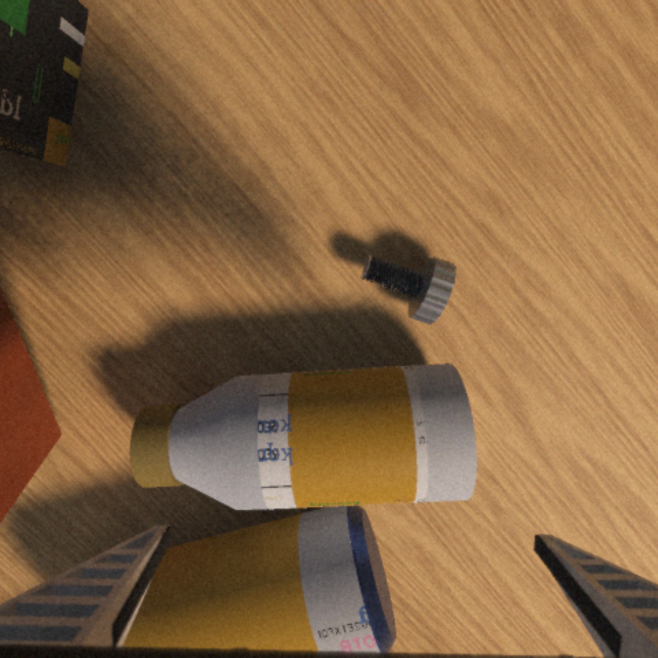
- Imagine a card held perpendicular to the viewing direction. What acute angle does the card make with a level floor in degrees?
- 12°
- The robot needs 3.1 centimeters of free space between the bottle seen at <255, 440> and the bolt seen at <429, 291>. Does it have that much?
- no
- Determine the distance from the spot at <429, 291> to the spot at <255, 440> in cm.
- 7.7 centimeters
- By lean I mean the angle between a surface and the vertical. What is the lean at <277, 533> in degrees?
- 1°
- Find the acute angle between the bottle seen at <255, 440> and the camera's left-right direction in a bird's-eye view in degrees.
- 4°
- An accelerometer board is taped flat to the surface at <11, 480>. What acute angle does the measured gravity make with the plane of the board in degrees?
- 0°
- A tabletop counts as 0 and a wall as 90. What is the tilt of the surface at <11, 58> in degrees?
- 90°
